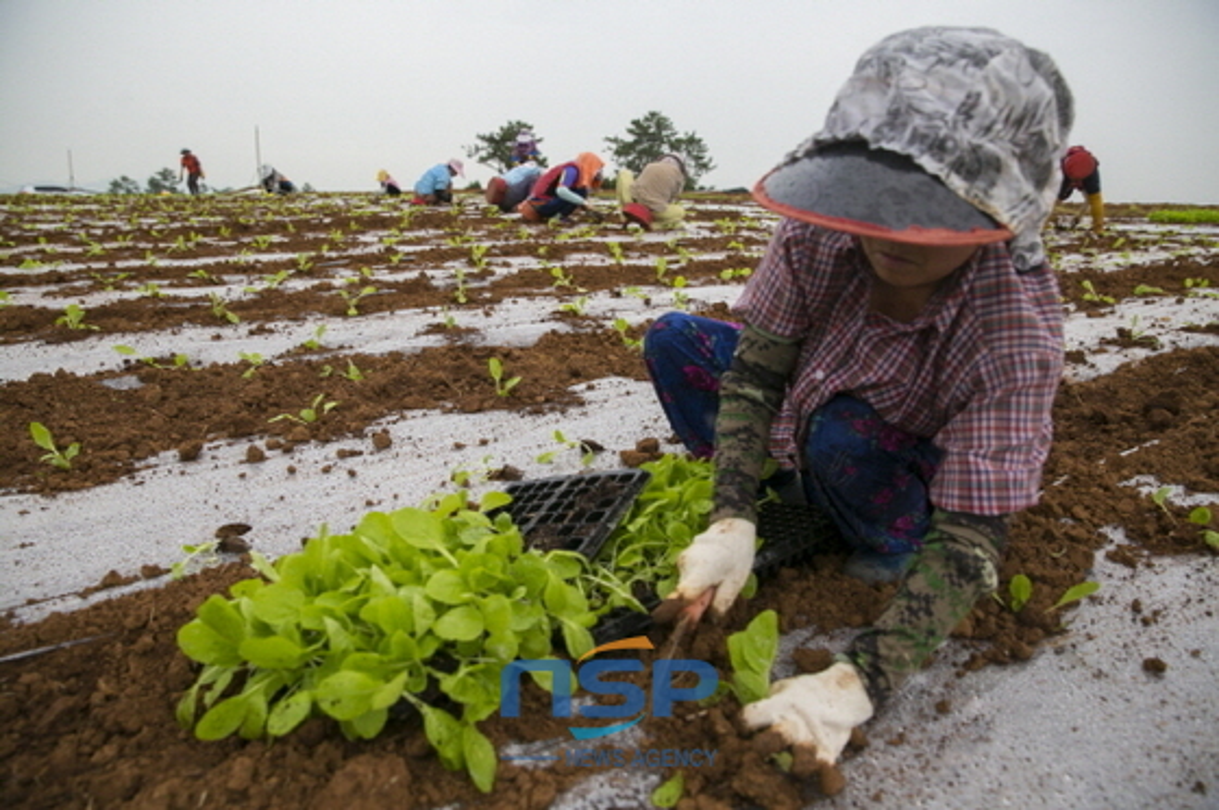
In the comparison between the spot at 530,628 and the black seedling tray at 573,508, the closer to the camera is the spot at 530,628.
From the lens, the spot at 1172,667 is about 37 inches away.
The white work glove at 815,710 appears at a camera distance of 31 inches.
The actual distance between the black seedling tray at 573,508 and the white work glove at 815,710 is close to 18 inches.
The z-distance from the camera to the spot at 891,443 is 40 inches.
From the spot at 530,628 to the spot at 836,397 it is 18 inches.
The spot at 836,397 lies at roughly 40 inches from the camera.
